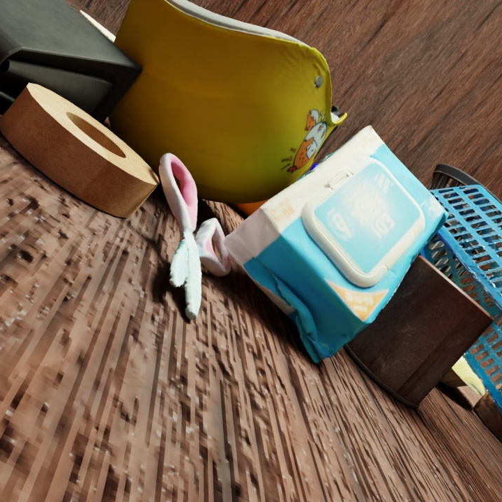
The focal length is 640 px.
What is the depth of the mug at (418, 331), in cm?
58.2
